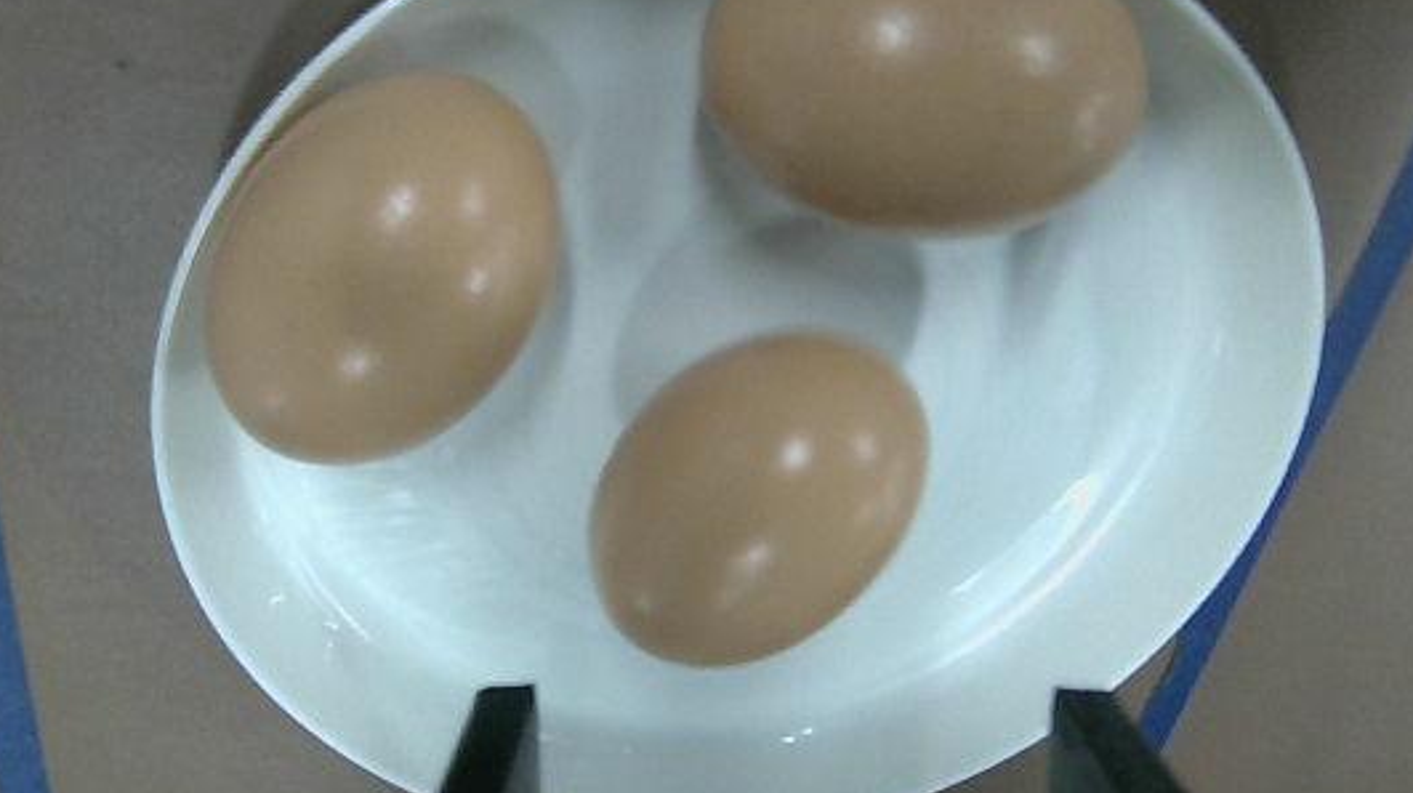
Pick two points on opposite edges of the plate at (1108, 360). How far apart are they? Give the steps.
Physical size ≈ 18.0 cm
Edges: (161, 496), (1312, 209)
Size in the image = √((1312 − 161)² + (496 − 209)²) = 1186 px
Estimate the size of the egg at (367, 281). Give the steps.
Physical size ≈ 5.6 cm
Edges: (246, 430), (513, 105)
Size in the image = √((513 − 246)² + (430 − 105)²) = 421 px
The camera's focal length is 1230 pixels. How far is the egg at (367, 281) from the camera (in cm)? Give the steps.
Distance from the camera = focal length × physical size ÷ size in the image = 1230 × 5.6 ÷ 421 = 16.4 cm
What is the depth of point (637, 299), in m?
0.199
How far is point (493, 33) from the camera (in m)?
0.170
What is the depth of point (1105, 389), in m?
0.220
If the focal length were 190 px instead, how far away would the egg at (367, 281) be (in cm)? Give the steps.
Distance from the camera = focal length × physical size ÷ size in the image = 190 × 5.6 ÷ 421 = 2.5 cm
